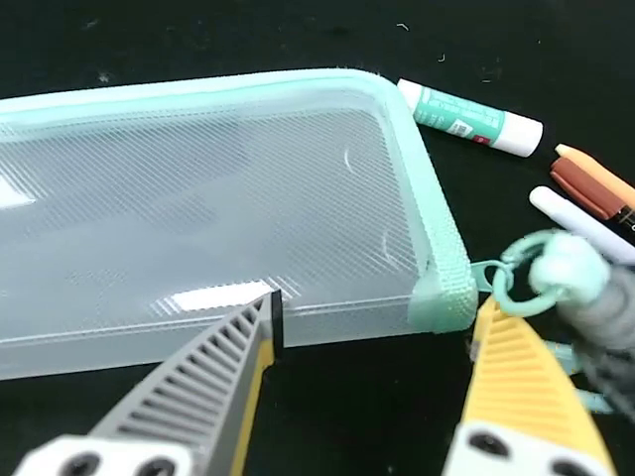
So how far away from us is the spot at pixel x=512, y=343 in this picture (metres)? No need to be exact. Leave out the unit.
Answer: 0.10
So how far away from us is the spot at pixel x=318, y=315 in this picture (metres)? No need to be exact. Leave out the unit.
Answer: 0.14
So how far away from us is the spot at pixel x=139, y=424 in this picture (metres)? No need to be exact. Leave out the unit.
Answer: 0.08
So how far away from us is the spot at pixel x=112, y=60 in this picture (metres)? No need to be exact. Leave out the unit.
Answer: 0.26
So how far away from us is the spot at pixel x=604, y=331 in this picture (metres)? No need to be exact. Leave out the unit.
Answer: 0.11
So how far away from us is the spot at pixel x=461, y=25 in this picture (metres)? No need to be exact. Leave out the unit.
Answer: 0.32
